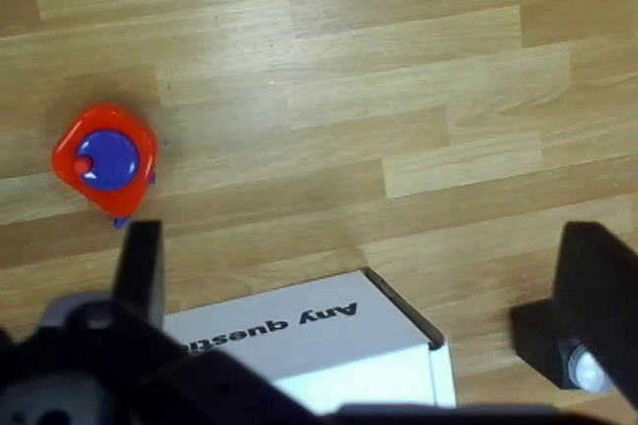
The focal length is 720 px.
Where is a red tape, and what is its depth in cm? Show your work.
Pixel: (107, 158)
Endpoints: (71, 124), (147, 187)
Size in pixels = sqrt((147 - 71)^2 + (187 - 124)^2) = 99 px
Real size: about 5.5 cm
Depth = focal length * real size / size in pixels = 720 * 5.5 / 99 = 40.0 cm
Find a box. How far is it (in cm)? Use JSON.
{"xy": [361, 338], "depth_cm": 37.3}
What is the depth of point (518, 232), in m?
0.48
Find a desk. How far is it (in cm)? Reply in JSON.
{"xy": [238, 48], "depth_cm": 42.9}
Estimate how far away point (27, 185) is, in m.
0.43
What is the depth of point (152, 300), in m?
0.13
